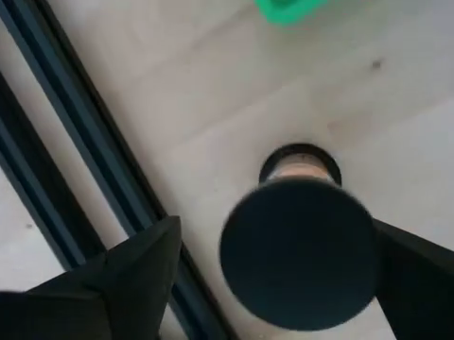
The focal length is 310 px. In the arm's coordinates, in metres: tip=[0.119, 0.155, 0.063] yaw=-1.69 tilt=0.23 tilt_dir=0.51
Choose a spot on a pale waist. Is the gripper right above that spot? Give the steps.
Pale waist: at (299, 228)
Going straight down, the gripper lands at: (267, 226)
Error right in the image ≈ 0.010 m
Error up in the image ≈ 0.008 m
Image right, in the arm's axes = (cos(yaw), sin(yaw)) = (cos(-1.69), sin(-1.69)) = (-0.119, -0.993)
Image up, in the arm's axes = (-sin(yaw), cos(yaw)) = (0.993, -0.119)
Move = error right × image right + error up × image up = 0.010 × (-0.119, -0.993) + 0.008 × (0.993, -0.119) = (0.007, -0.011) m
Goal = tip + move = (0.119, 0.155) + (0.007, -0.011) = (0.126, 0.144) m
Length of the move = √(0.007² + (-0.011)²) = 0.013 m
Lined up (within 0.02 m)? 0.013 < 0.02, so yes
